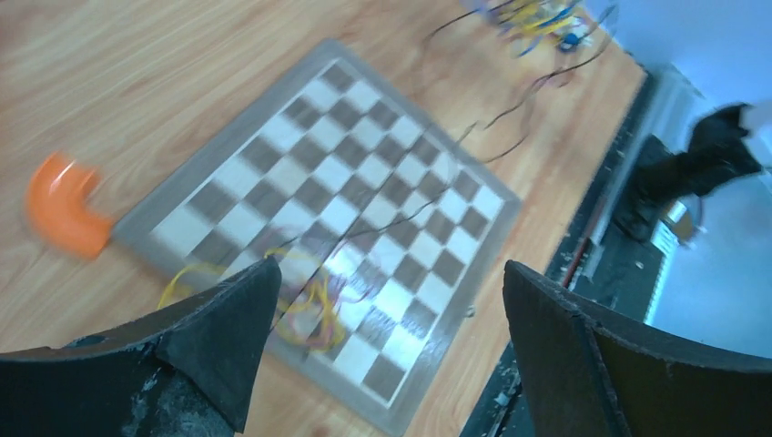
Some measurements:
Moving forward 10 cm along where it's aimed, does the hand stay short of the chessboard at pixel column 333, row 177?
A: Yes B: No
A

Lateral offset direction of the chessboard relative to the TCP: left or right?
A: right B: left
B

